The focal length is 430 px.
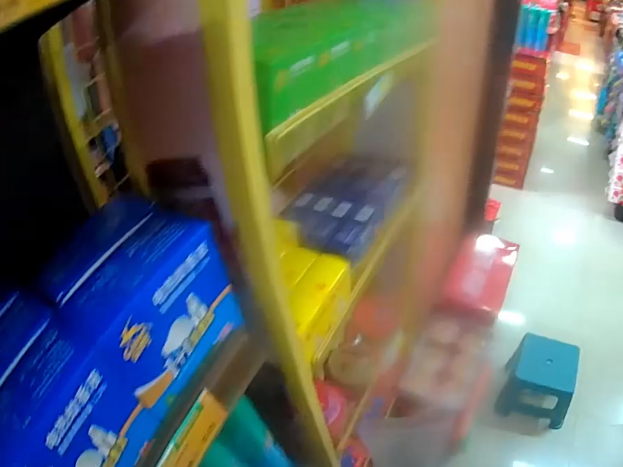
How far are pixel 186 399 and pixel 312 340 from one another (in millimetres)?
219

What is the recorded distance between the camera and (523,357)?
127.6 centimetres

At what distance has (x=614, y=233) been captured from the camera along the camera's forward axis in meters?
1.988

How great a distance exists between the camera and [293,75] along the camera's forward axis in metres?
0.342

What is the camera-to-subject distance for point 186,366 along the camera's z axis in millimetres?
336

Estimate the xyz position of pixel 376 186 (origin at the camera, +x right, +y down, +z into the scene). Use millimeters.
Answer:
(113, -82, 743)

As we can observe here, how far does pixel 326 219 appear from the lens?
698mm

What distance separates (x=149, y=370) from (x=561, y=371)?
55.96 inches

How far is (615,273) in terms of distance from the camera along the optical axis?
1.774m

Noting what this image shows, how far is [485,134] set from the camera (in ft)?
3.862

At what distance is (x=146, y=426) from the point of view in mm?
295

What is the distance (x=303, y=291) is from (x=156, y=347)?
256mm

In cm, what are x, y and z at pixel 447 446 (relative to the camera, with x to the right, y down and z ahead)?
(37.4, 63.2, 109.8)

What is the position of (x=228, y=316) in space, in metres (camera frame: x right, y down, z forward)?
(-0.078, 0.072, 0.383)

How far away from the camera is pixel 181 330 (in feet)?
1.075
